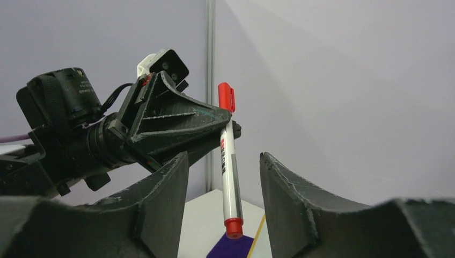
the marker distance from lens = 14.6cm.
depth reading for the red cap @ <233, 223> = 12.7cm.
the marker side-to-side offset = 0.4cm to the right.
